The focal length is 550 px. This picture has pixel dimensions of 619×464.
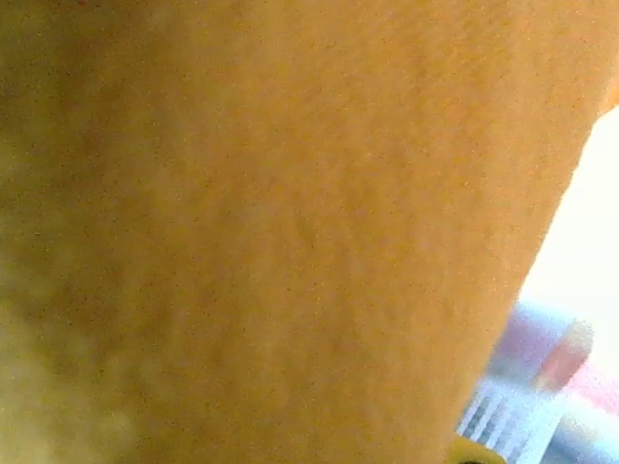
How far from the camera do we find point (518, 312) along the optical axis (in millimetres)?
560

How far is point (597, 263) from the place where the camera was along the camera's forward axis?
45.1 centimetres

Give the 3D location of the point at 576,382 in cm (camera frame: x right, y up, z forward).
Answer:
(27.5, -15.5, 59.1)

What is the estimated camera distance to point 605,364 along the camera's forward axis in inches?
21.23

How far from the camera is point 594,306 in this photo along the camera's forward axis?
490mm

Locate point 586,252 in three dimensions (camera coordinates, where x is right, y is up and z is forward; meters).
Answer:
(0.219, -0.016, 0.449)

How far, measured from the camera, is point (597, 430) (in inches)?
24.96

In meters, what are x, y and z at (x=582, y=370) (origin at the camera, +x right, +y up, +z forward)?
(0.270, -0.137, 0.568)

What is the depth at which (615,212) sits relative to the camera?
0.404m

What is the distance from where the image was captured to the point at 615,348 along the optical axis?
20.23 inches

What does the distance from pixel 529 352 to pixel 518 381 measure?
4.1 cm

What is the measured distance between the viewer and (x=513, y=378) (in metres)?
0.580

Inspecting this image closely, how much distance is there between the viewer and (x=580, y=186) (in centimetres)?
40.3
